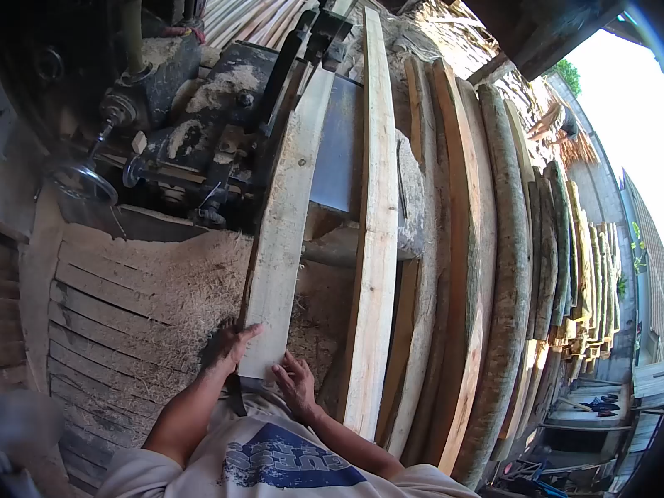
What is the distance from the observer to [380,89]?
37.32 inches

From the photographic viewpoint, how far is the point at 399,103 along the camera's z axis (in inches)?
70.04

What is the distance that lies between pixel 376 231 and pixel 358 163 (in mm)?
252

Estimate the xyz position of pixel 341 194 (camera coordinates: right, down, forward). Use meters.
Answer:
(0.029, -0.171, 0.789)

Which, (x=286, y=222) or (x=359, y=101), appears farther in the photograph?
(x=359, y=101)

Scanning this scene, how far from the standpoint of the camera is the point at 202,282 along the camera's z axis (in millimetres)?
1156

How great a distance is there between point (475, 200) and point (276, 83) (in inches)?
43.72

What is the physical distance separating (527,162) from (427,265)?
1.356 meters

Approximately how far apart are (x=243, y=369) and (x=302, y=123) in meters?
0.713

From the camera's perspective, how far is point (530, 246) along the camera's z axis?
1256 mm

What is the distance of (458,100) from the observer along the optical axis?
54.60 inches

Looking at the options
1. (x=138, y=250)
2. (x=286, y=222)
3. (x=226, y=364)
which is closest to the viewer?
(x=226, y=364)

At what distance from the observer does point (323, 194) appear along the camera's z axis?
2.518ft

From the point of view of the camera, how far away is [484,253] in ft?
3.994

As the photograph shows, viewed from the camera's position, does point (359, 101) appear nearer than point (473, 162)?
Yes

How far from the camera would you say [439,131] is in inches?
55.26

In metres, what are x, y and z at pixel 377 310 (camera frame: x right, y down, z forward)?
(0.133, 0.177, 0.714)

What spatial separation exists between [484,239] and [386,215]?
2.646ft

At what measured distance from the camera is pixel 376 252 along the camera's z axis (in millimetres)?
750

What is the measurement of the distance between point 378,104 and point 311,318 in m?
1.170

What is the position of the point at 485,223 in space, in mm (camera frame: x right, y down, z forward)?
(873, -142, 1256)

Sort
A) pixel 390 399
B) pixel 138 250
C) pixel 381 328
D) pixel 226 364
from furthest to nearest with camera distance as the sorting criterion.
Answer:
pixel 138 250, pixel 390 399, pixel 381 328, pixel 226 364
